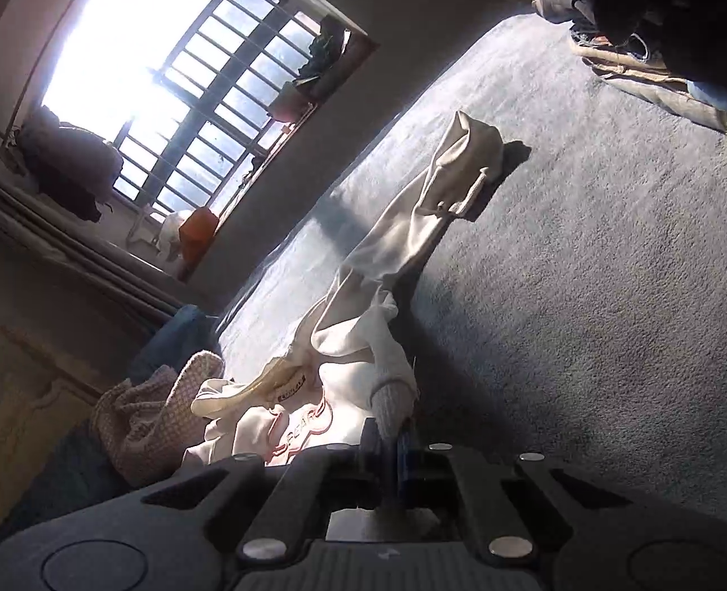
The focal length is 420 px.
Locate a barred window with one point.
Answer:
(194,87)

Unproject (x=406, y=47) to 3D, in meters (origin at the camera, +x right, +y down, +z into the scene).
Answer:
(0.149, -0.965, 1.432)

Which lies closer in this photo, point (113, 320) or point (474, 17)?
point (474, 17)

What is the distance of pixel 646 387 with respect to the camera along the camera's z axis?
19.7 cm

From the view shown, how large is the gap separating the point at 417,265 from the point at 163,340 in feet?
3.03

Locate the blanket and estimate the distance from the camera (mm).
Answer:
(617, 307), 241 mm

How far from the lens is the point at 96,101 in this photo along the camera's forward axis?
200.4 centimetres

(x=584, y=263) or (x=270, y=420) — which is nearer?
(x=584, y=263)

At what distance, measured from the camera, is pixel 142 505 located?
0.06m

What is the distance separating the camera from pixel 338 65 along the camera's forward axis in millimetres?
1579

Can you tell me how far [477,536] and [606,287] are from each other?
253 millimetres

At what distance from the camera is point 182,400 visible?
0.76 m

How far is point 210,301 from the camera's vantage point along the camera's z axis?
1.97 m

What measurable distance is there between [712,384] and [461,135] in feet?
1.35

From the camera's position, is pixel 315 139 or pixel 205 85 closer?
pixel 315 139

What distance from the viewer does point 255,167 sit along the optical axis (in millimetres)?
2303

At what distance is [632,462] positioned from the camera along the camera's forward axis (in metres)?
0.18

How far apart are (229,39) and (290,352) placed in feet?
7.17

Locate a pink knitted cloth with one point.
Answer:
(149, 408)

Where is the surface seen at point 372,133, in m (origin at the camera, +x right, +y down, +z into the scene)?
(0.029, -0.650, 1.612)
